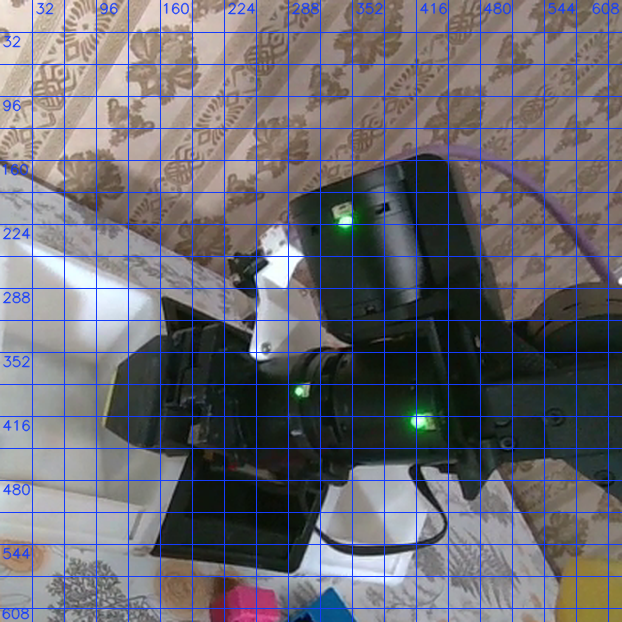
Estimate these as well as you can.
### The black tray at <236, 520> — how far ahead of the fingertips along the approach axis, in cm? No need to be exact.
24 centimeters

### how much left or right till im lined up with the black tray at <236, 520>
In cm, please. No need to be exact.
left by 2 centimeters

